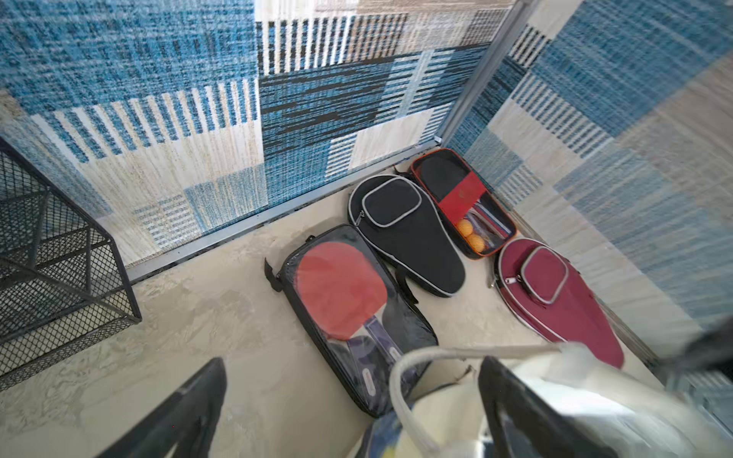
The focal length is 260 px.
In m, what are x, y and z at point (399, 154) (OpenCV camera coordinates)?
(0.125, -0.176, 0.715)

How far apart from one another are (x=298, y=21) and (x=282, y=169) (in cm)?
23.2

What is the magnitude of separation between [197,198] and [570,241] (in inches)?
32.60

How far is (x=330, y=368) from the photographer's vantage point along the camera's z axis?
1.321 ft

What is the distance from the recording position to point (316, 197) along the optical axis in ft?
1.883

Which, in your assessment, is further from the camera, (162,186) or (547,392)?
(162,186)

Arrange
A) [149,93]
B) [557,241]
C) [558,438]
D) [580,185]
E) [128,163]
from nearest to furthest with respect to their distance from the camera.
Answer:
[558,438] < [149,93] < [128,163] < [580,185] < [557,241]

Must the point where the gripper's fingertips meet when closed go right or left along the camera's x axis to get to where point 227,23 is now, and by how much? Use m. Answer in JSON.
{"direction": "left", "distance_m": 0.130}

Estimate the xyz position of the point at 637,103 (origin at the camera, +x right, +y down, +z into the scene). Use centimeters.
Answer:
(51.8, -20.3, 46.8)

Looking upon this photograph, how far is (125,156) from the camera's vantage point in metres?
0.298

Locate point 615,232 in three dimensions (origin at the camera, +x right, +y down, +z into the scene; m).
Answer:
(0.574, 0.022, 0.563)

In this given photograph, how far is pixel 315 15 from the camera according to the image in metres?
0.311

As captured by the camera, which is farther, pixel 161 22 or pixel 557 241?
pixel 557 241

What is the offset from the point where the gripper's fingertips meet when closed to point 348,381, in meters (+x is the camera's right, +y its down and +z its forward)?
(-0.009, 0.170, 0.284)

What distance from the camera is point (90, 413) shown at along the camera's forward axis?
0.317 meters

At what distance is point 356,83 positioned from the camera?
0.439 metres

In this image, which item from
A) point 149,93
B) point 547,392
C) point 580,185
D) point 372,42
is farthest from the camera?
point 580,185

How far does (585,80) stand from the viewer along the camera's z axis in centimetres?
51.2

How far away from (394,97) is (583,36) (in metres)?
0.370

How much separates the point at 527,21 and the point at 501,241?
44.7cm

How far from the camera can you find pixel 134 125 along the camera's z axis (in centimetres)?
28.1

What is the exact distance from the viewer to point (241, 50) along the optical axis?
291 millimetres

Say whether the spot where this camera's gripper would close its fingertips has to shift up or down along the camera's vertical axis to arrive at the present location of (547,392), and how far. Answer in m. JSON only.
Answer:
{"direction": "down", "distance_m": 0.081}

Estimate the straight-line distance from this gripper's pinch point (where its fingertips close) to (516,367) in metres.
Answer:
0.194

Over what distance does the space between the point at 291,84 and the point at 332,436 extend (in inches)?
18.54

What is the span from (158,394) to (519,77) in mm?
877
